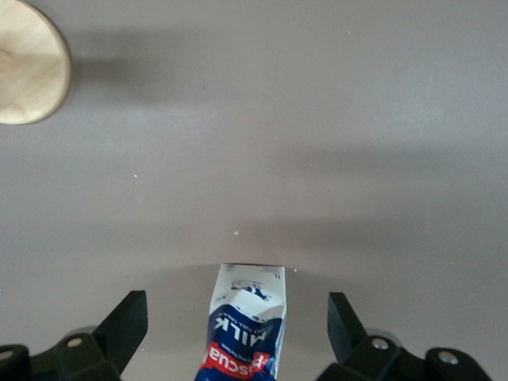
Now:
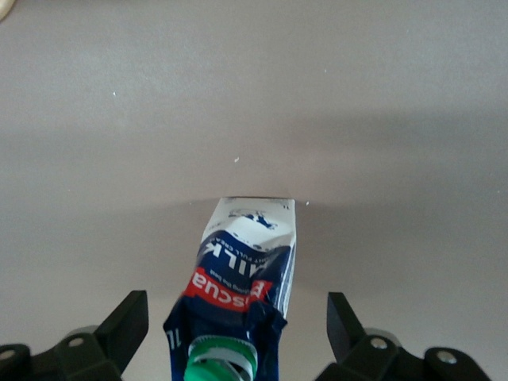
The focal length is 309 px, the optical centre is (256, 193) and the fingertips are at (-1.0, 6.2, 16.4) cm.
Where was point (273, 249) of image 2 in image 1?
[268, 321]
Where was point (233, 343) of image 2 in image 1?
out of view
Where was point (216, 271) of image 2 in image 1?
[226, 344]
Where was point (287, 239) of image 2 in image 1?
[279, 310]
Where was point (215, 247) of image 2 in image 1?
[224, 321]
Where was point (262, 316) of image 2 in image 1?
out of view
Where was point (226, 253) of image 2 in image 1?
[232, 326]
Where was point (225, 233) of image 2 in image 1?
[230, 307]
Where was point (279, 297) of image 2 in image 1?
[274, 368]
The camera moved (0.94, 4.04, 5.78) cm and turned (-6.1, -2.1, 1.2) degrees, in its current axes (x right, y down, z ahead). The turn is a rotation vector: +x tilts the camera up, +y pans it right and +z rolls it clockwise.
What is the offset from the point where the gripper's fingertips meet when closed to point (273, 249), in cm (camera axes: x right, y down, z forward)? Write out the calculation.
In image 1: (268, 321)
Lens distortion: small
Corrected for the turn = (268, 321) rotated by (6.1, 2.1, -1.2) degrees = (281, 284)
Parallax in y = 284 - 249 = 35 px
Pixels from centre = 284 - 193 = 91 px
Depth = (focal length * move down - pixels from centre * move ahead) / parallax = (309 * 4.04 - 91 * 5.78) / 35 = (1248.36 - 525.98) / 35 = 722.38 / 35 = 20.6 cm
Right of the camera = (x - centre x) * depth / focal length = (273 - 256) * 20.6 / 309 = 1.1 cm
Down from the camera = (y - centre y) * depth / focal length = (249 - 193) * 20.6 / 309 = 3.7 cm
Offset = (right, down, depth) - fingertips = (1.1, 3.7, 20.6) - (-1.0, 6.2, 16.4) = (2.1, -2.5, 4.2) cm
Would the fingertips close on that exact spot? no
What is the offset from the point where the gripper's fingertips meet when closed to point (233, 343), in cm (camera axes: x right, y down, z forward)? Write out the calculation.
In image 1: out of view, so can't triangulate
Depth: about 13.4 cm
Right of the camera = (x - centre x) * depth / focal length = (233 - 256) * 13.4 / 309 = -1.0 cm
Down from the camera = (y - centre y) * depth / focal length = (343 - 193) * 13.4 / 309 = 6.5 cm
Offset = (right, down, depth) - fingertips = (-1.0, 6.5, 13.4) - (-1.0, 6.2, 16.4) = (0.0, 0.3, -3.0) cm
Would the fingertips close on that exact spot? maybe
